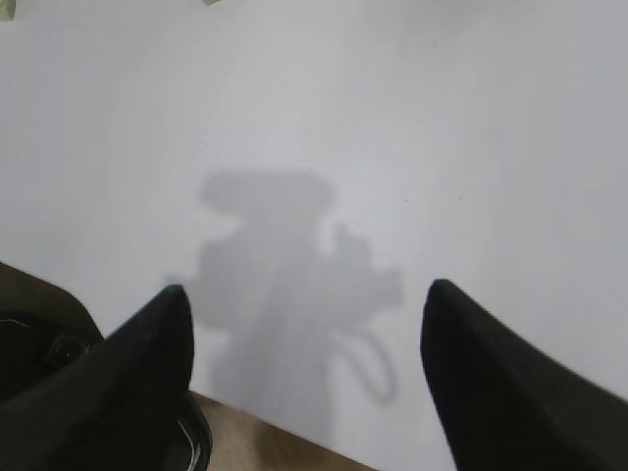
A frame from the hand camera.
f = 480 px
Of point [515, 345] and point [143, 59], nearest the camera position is point [515, 345].
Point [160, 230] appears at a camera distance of 304mm.
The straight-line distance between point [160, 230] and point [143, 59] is 125mm.
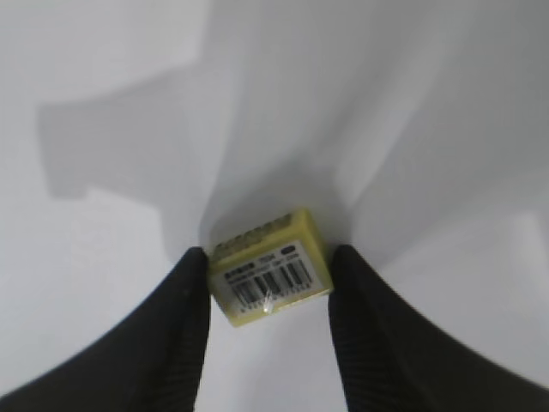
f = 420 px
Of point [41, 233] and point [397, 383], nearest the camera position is point [397, 383].
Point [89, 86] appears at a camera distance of 101mm.
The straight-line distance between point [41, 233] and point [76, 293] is 21mm.
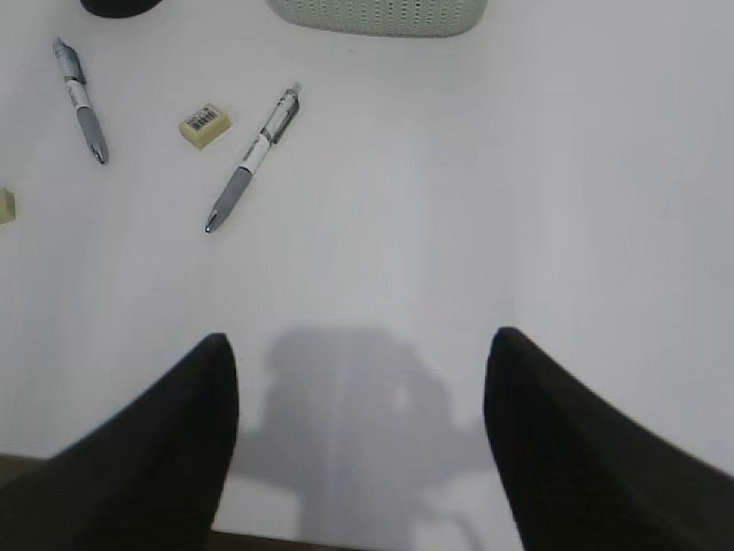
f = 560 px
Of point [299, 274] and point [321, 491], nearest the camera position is point [321, 491].
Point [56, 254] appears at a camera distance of 377mm.
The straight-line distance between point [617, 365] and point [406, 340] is 126mm.
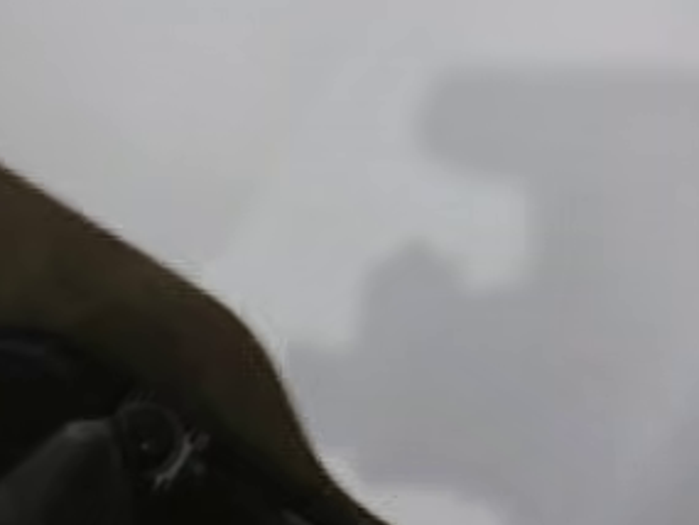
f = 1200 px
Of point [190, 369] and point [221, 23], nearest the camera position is point [221, 23].
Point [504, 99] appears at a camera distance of 310mm.
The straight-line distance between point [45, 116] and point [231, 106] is 50mm.
